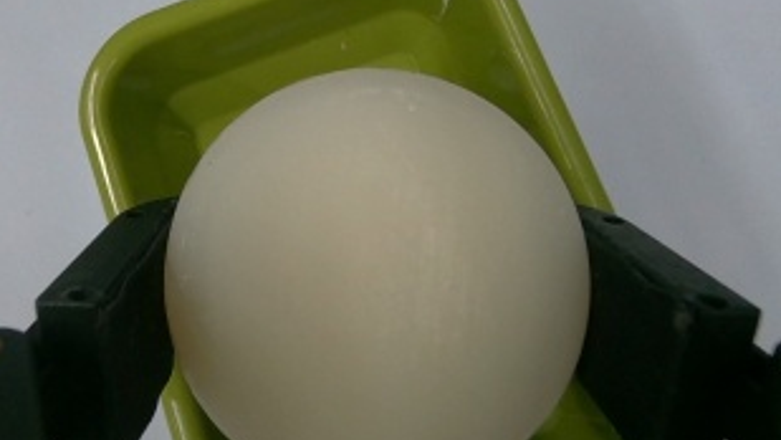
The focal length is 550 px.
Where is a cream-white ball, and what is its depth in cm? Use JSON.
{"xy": [380, 271], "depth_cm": 6.4}
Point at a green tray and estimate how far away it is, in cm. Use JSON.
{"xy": [395, 1], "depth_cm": 12.4}
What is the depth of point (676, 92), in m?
0.140
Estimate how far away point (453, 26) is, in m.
0.121
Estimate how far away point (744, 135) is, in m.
0.137
